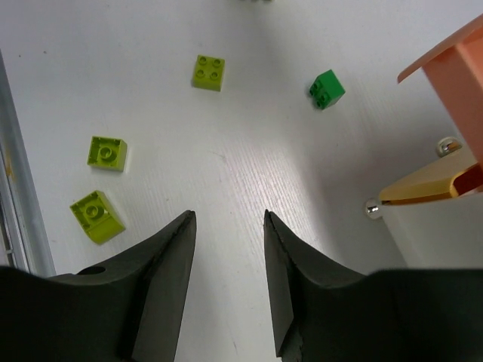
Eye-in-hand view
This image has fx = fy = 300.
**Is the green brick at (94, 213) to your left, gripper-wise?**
Yes

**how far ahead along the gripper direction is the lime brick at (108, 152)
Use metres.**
0.15 m

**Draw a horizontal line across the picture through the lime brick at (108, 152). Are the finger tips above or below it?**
Below

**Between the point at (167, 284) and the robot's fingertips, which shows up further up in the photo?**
The robot's fingertips

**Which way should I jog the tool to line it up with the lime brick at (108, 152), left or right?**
Left

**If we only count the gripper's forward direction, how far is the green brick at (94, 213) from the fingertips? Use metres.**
0.09 m

